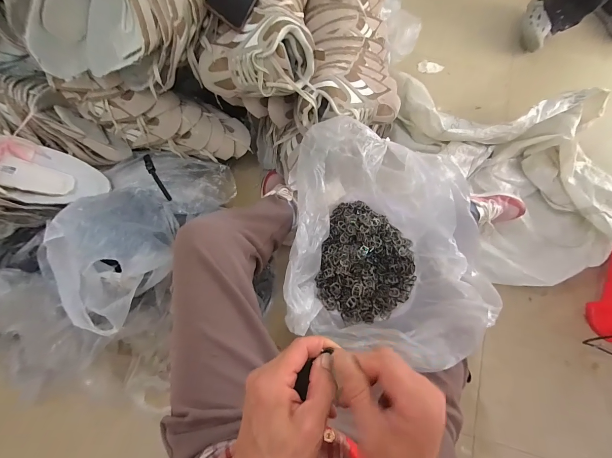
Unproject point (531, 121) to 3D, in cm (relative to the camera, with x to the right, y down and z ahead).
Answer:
(64.5, -30.8, 80.9)

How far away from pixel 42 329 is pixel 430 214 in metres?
0.810

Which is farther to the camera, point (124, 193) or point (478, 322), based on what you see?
point (124, 193)

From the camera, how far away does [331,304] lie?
0.561 m

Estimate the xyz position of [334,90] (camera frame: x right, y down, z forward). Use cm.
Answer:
(6.0, -28.7, 59.4)

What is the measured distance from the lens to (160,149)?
31.62 inches

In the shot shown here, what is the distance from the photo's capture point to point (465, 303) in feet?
1.443

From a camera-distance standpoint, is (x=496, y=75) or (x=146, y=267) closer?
(x=146, y=267)

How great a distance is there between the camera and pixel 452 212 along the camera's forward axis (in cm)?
48.5

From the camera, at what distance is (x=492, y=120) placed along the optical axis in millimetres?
1025

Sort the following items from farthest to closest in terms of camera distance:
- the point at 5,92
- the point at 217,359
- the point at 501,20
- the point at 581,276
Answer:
the point at 501,20, the point at 581,276, the point at 5,92, the point at 217,359

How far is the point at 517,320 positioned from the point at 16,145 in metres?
1.333

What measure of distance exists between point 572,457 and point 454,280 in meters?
0.691

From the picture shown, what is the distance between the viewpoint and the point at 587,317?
2.636 feet

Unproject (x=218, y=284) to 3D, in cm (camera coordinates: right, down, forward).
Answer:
(-12.4, 7.9, 41.7)

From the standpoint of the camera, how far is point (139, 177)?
745 millimetres

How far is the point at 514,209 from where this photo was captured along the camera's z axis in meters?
0.791

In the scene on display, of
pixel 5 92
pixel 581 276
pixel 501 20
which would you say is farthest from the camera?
pixel 501 20

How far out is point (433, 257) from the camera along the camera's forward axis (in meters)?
0.567

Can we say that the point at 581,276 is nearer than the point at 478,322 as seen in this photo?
No

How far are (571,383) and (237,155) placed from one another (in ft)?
3.607

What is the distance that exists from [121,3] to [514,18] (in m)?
1.297

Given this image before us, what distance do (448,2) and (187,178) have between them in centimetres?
117.5
